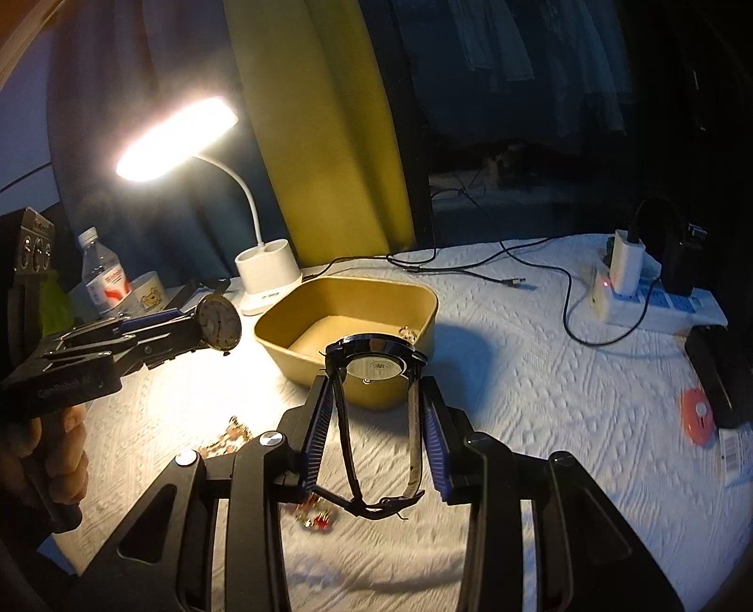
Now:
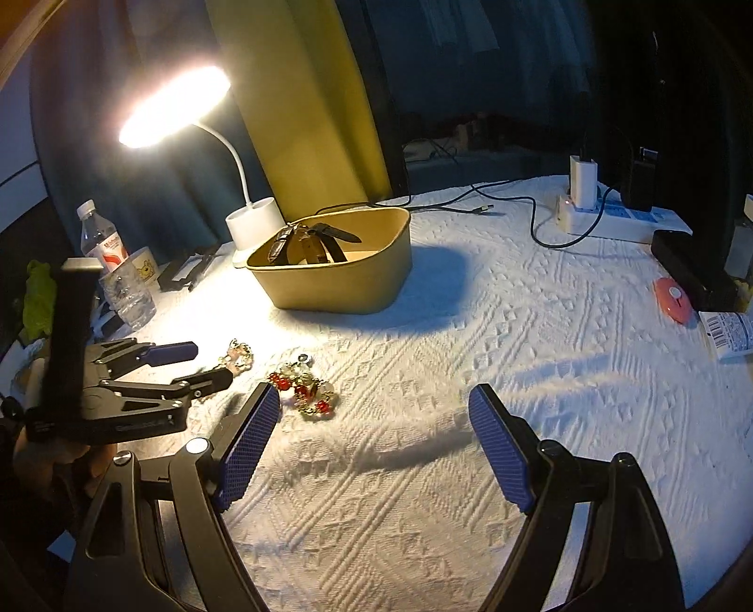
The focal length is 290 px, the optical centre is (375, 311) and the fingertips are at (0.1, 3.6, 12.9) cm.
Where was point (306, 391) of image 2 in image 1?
[305, 500]
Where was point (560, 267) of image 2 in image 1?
[590, 372]
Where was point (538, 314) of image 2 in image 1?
[558, 437]
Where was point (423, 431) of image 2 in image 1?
[417, 569]
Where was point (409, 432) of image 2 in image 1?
[404, 568]
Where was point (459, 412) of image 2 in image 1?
[456, 555]
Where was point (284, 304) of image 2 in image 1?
[294, 377]
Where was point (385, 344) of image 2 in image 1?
[392, 459]
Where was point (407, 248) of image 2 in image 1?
[430, 340]
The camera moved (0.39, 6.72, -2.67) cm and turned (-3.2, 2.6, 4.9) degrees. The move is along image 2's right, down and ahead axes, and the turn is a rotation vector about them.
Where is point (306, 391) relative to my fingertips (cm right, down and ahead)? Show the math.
Same point in image 1: (305, 500)
Lens distortion: too large to triangulate
Depth ≈ 19.3 cm
Right of the camera ≈ -4.8 cm
Down from the camera ≈ 5.6 cm
Offset = (right, down, depth) - fingertips = (-4.8, 5.6, 19.3) - (0.1, 3.6, 12.9) = (-4.9, 2.0, 6.4) cm
Between the fingers? no
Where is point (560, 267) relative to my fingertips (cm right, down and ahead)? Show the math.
Same point in image 1: (590, 372)
Lens distortion: too large to triangulate
Depth ≈ 23.0 cm
Right of the camera ≈ 17.5 cm
Down from the camera ≈ -4.2 cm
Offset = (right, down, depth) - fingertips = (17.5, -4.2, 23.0) - (0.1, 3.6, 12.9) = (17.4, -7.8, 10.1) cm
Between the fingers? no
